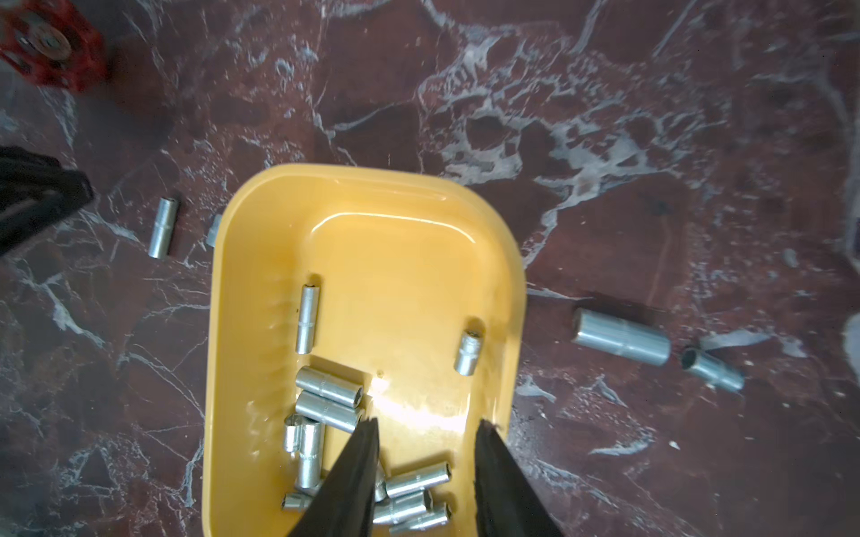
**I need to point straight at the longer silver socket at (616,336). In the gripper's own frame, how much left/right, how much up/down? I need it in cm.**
right by 10.7 centimeters; down by 2.2 centimeters

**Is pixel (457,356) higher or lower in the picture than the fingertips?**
higher

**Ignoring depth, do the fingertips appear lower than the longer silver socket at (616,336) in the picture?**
yes

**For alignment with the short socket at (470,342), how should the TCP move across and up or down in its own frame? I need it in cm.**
right by 2.9 centimeters; down by 3.8 centimeters

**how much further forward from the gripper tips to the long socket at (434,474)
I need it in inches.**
roughly 2.4 inches

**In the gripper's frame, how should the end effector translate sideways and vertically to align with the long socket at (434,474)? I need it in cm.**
right by 0.7 centimeters; down by 12.2 centimeters

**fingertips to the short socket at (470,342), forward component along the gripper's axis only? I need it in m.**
roughly 0.088 meters

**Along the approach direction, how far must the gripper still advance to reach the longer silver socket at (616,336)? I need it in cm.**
roughly 7.2 centimeters

